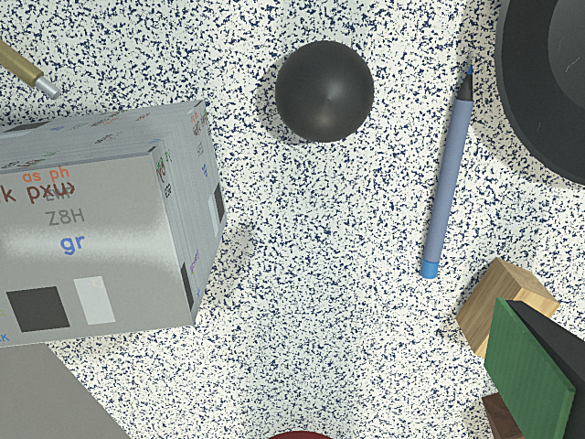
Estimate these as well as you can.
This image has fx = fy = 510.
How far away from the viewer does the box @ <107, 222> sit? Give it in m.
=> Roughly 0.159 m.
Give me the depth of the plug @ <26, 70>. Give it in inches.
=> The plug @ <26, 70> sits about 9.0 in away.
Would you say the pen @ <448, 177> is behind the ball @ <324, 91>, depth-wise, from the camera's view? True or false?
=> true
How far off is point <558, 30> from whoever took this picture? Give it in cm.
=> 22.6 cm.
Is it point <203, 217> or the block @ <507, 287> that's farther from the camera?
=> The block @ <507, 287>, it's more distant.
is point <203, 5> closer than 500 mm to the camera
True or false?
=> true
